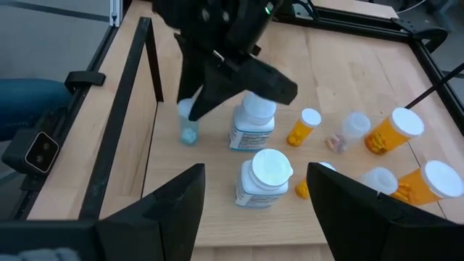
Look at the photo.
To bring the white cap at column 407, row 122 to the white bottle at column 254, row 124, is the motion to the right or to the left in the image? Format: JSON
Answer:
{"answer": "left"}
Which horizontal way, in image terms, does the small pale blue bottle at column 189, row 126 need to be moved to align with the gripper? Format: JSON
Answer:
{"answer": "right"}
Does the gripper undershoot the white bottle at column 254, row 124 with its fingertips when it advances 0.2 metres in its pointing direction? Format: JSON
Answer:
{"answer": false}
